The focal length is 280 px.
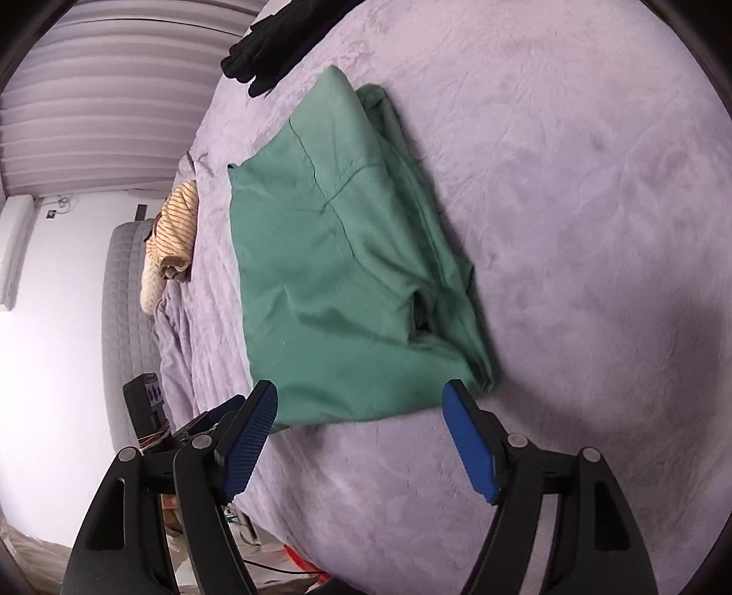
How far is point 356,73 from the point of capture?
21.3cm

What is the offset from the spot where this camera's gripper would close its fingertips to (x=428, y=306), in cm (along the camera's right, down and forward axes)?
(3.6, -4.0, 2.0)

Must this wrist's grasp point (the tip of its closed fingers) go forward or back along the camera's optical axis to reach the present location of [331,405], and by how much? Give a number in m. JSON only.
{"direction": "forward", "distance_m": 0.091}

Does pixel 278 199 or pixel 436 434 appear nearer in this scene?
pixel 436 434

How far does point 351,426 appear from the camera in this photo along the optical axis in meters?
0.23

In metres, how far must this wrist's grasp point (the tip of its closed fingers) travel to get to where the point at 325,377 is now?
0.10

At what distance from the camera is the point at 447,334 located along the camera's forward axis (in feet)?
0.51

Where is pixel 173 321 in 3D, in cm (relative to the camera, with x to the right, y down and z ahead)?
(-80.5, 3.7, 103.4)

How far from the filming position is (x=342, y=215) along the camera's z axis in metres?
0.19

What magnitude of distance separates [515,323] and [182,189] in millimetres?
1127

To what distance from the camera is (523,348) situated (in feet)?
0.42

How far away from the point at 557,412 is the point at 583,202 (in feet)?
0.34

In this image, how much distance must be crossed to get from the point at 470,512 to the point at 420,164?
24.0 cm

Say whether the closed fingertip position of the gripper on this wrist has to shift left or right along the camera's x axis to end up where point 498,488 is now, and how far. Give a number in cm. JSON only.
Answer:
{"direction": "right", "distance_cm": 3.7}

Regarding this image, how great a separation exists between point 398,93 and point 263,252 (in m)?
0.20

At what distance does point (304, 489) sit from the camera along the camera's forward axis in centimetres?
30.9

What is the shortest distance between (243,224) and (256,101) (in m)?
0.37

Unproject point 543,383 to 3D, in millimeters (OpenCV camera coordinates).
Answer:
(92, 35, 117)

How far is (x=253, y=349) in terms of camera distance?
0.30 m

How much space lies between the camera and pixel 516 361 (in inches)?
5.15

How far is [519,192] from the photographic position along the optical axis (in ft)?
0.41

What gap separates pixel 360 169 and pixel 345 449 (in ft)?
0.75

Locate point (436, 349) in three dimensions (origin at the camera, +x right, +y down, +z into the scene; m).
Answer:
(0.041, 0.019, 0.145)

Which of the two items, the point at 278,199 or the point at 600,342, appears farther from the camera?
the point at 278,199

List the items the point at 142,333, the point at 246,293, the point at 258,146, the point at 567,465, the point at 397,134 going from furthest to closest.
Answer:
the point at 142,333 > the point at 258,146 > the point at 246,293 > the point at 397,134 > the point at 567,465

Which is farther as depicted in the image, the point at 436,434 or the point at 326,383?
the point at 326,383

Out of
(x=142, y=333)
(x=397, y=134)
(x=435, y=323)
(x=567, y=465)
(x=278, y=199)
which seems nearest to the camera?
(x=567, y=465)
